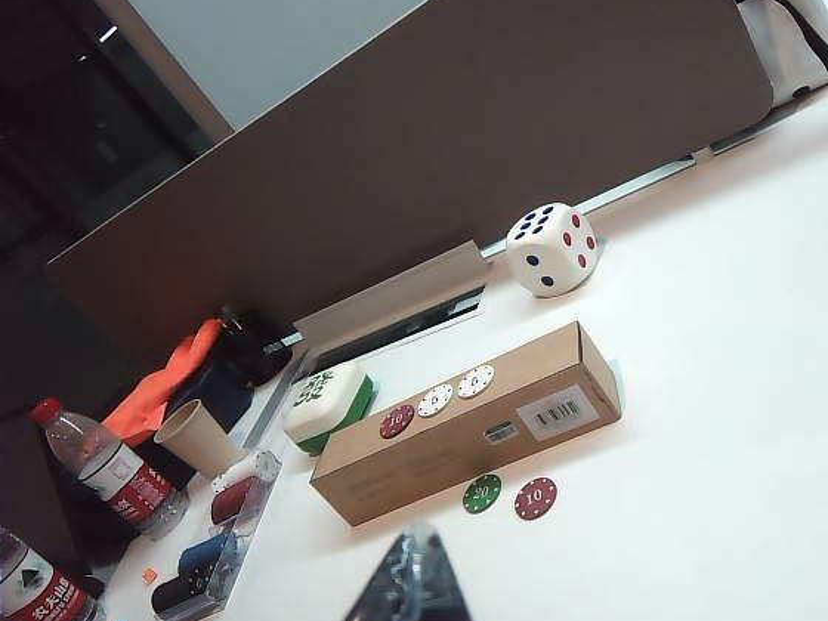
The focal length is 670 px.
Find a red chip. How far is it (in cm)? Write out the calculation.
Location: (396, 423)
Edge pixels: (381, 435), (411, 405)
Apparent size = √((411 − 381)² + (435 − 405)²) = 42 px
Actual size ≈ 3.9 cm
Distance = focal length × actual size ÷ apparent size = 670 × 3.9 ÷ 42 = 62.2 cm
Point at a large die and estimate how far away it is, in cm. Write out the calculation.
Location: (550, 249)
Edge pixels: (512, 273), (591, 228)
Apparent size = √((591 − 512)² + (273 − 228)²) = 91 px
Actual size ≈ 10.8 cm
Distance = focal length × actual size ÷ apparent size = 670 × 10.8 ÷ 91 = 79.5 cm
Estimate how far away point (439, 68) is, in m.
0.832
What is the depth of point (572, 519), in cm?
50.5
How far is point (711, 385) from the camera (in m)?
0.532
